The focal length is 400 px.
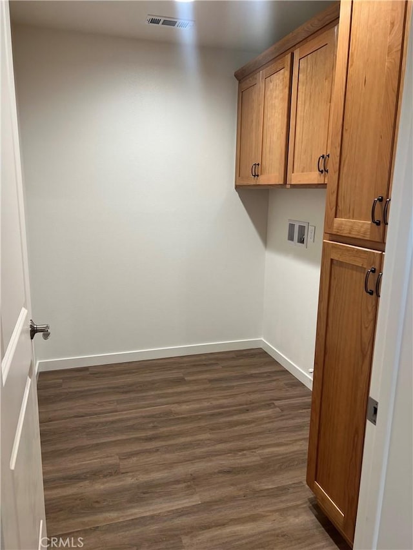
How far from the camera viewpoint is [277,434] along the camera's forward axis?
2.52m

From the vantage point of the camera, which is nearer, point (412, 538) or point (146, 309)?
point (412, 538)

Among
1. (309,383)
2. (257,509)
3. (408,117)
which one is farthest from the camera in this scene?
(309,383)

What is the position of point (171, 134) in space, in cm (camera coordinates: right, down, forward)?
(-29, -117, 332)

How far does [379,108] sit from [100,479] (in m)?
2.15

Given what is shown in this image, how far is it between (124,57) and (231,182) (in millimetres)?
1307

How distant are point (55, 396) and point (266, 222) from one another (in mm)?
2324

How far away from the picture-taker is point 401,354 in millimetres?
778

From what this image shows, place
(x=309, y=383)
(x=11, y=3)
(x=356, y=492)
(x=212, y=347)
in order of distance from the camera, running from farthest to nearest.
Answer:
(x=212, y=347), (x=309, y=383), (x=11, y=3), (x=356, y=492)

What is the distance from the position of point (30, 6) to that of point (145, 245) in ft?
5.96

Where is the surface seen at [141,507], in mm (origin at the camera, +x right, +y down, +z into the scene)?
(-318, 1130, 1930)

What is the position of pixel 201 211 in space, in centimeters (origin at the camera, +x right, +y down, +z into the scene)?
(-5, -57, 353)

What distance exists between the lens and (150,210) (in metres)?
3.39

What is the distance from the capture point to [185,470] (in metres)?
2.19

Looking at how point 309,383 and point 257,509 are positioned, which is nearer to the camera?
point 257,509

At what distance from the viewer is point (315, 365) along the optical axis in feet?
5.90

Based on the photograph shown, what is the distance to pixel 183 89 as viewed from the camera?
3273 millimetres

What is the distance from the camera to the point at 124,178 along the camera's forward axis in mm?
3271

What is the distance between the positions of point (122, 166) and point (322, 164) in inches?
65.7

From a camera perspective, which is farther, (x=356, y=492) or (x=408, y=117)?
(x=356, y=492)

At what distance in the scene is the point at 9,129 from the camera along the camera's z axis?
1164 mm

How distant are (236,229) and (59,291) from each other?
5.35 ft

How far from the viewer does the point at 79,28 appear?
2.88 metres
